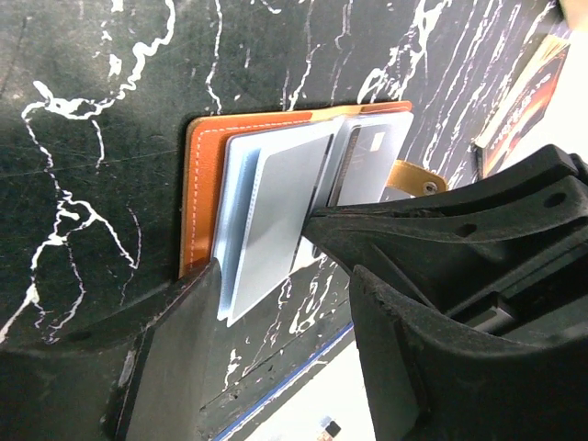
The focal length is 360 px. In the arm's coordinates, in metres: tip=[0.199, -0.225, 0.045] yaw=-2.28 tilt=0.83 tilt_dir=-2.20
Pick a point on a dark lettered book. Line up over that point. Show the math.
Dark lettered book: pixel (527, 83)
Where the gripper would land: (253, 246)
Gap right in the image ≈ 0.421 m
Gap up in the image ≈ -0.067 m (measured in the arm's xy plane; from this camera angle, the point appears above the landing spot)
Image right, in the arm's axes = (cos(yaw), sin(yaw)) = (cos(-2.28), sin(-2.28)) = (-0.651, -0.759)
Image up, in the arm's axes = (-sin(yaw), cos(yaw)) = (0.759, -0.651)
Move = gap right × image right + gap up × image up = 0.421 × (-0.651, -0.759) + (-0.067) × (0.759, -0.651) = (-0.325, -0.276) m
Goal = tip + move = (0.199, -0.225) + (-0.325, -0.276) = (-0.126, -0.501) m
Distance to move = √((-0.325)² + (-0.276)²) = 0.426 m
Lined up before moving (within 0.02 m)? 0.426 ≥ 0.02, so no
